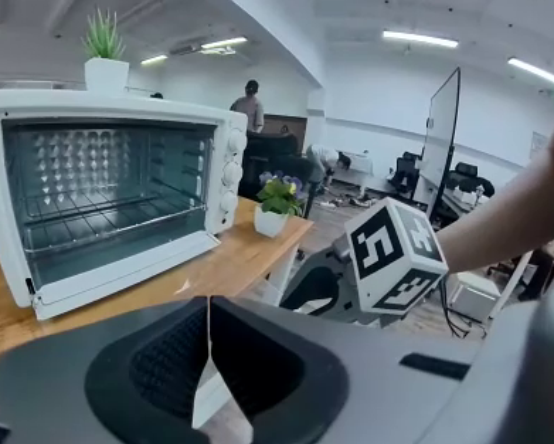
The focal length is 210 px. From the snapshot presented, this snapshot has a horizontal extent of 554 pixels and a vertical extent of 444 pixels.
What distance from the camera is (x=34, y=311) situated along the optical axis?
0.151m

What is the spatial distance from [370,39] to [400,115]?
5.411ft

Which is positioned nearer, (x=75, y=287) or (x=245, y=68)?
(x=75, y=287)

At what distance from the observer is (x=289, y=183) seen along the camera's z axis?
48.8cm

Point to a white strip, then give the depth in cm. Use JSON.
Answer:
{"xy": [128, 273], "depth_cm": 26.2}

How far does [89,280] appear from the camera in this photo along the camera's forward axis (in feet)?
0.710

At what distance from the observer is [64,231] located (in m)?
0.269

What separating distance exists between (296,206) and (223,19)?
4594 millimetres

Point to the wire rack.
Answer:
[109,214]

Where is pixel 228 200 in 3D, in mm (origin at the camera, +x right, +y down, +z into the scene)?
(-96, -43, 424)

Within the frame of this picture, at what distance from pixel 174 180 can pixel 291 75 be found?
5.179 m

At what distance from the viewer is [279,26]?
6.923ft

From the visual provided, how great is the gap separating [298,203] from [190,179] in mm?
252

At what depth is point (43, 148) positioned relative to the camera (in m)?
0.228

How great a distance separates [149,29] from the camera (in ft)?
9.458

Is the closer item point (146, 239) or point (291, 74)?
point (146, 239)

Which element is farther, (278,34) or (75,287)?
(278,34)

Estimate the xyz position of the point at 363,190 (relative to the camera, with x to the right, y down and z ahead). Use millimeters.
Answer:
(1844, -622, 4626)

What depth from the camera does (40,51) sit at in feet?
5.774
